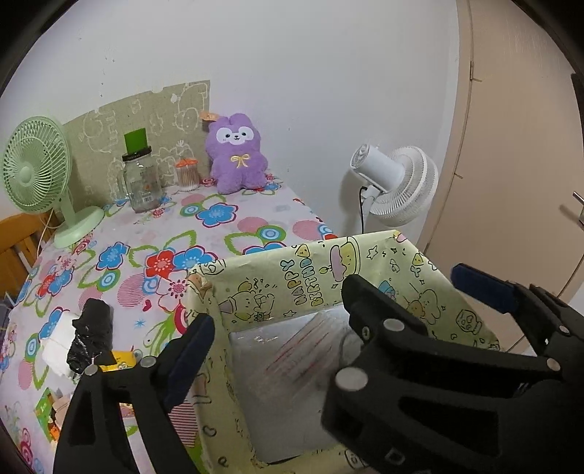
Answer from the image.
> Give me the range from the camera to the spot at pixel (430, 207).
~103.2 cm
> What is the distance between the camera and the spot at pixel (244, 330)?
~20.6 cm
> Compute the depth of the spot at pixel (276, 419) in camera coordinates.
~14.8 cm
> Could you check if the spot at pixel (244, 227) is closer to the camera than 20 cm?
No
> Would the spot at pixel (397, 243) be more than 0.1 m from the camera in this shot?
Yes
